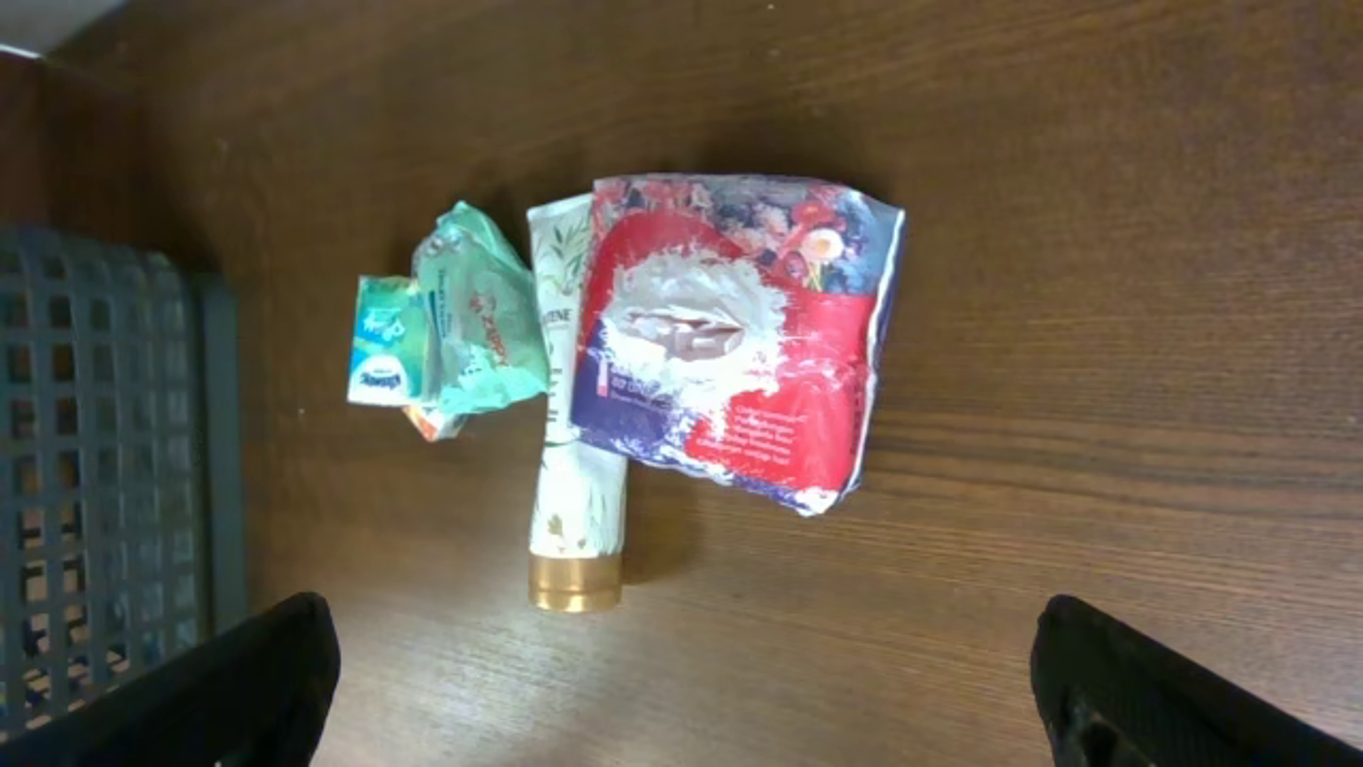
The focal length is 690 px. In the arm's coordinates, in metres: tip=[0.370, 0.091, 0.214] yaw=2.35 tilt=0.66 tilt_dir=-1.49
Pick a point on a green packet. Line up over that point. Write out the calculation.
Green packet: at (475, 284)
Where the gripper would land: (954, 456)
Gap right in the picture ≈ -0.237 m
Gap up in the picture ≈ 0.080 m
Picture right, in the arm's axes = (cos(yaw), sin(yaw)) = (cos(2.35), sin(2.35)) = (-0.703, 0.711)
Picture up, in the arm's axes = (-sin(yaw), cos(yaw)) = (-0.711, -0.703)
Move = gap right · picture right + gap up · picture up = -0.237 · (-0.703, 0.711) + 0.080 · (-0.711, -0.703) = (0.110, -0.225) m
New position = tip + move = (0.370, 0.091) + (0.110, -0.225) = (0.480, -0.134) m
Distance to move = √(0.110² + (-0.225)²) = 0.250 m
Lined up before the move (within 0.02 m)? 0.250 ≥ 0.02, so no
